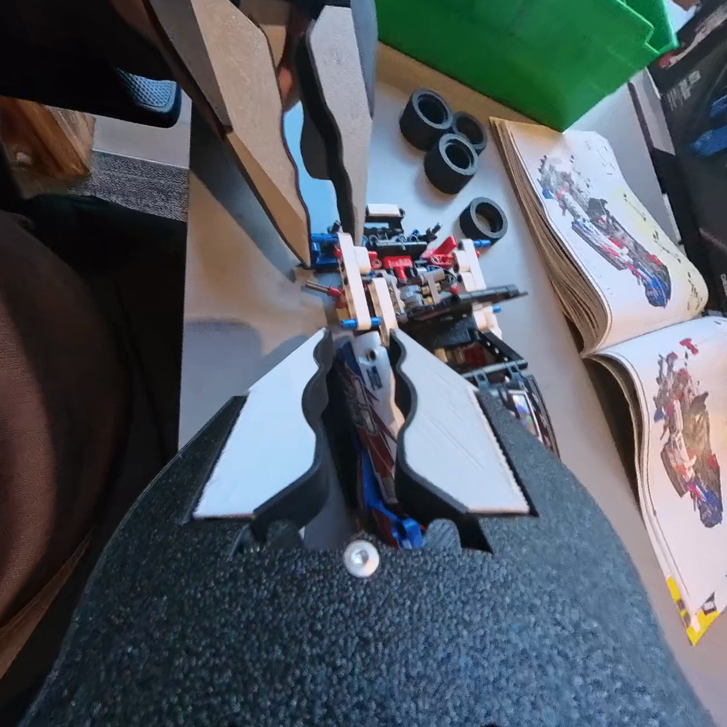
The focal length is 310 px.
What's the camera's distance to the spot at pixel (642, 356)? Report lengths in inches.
That's 10.7 in.

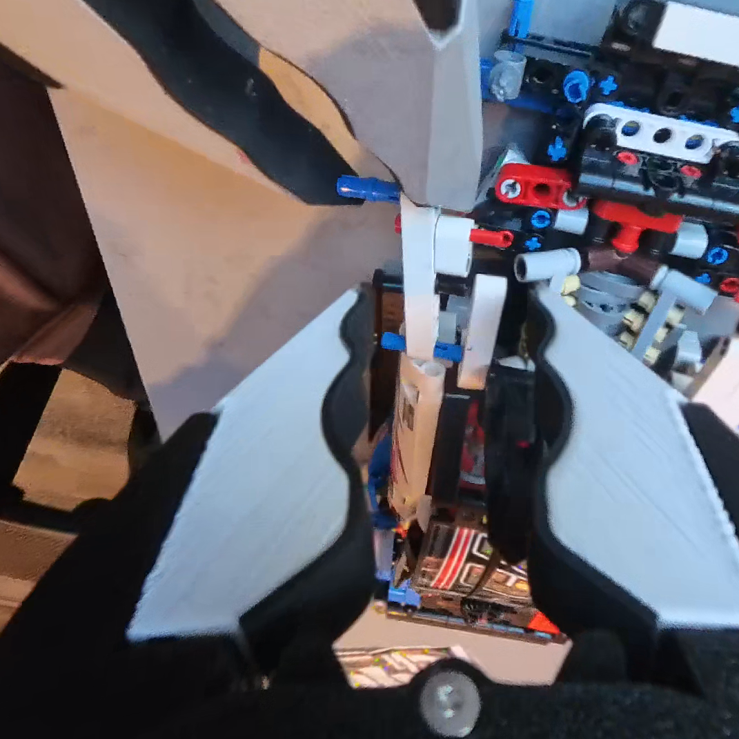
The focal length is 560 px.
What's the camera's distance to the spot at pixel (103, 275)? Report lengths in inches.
That's 14.5 in.

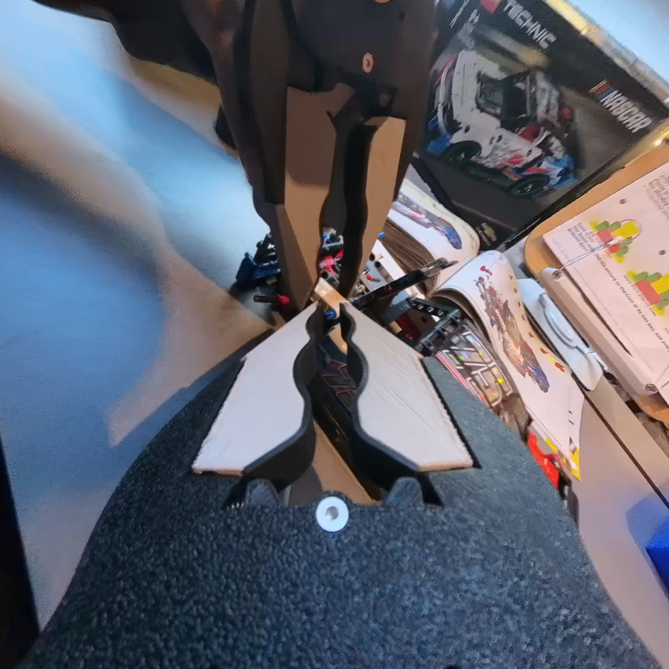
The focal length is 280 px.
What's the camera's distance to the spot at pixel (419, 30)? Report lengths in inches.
That's 4.7 in.

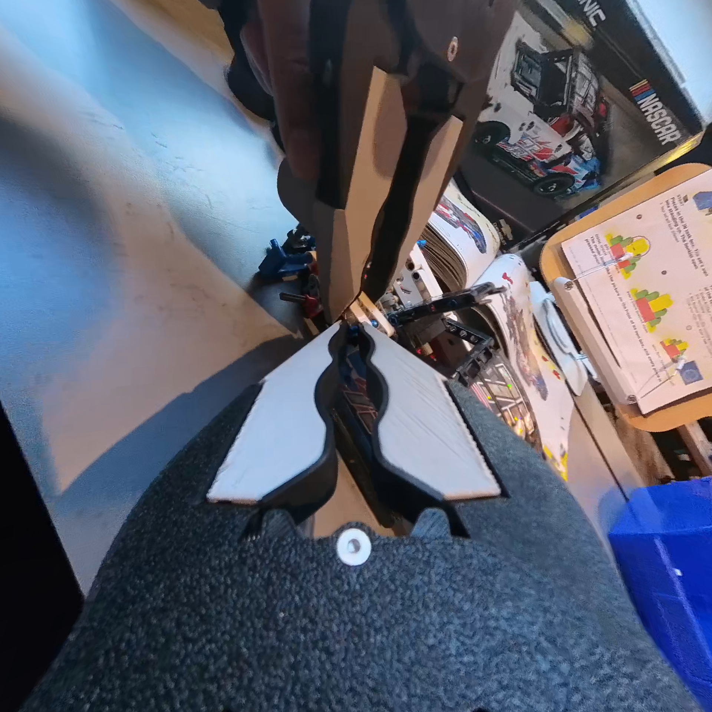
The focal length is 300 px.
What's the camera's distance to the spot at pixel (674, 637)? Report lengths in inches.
That's 12.9 in.

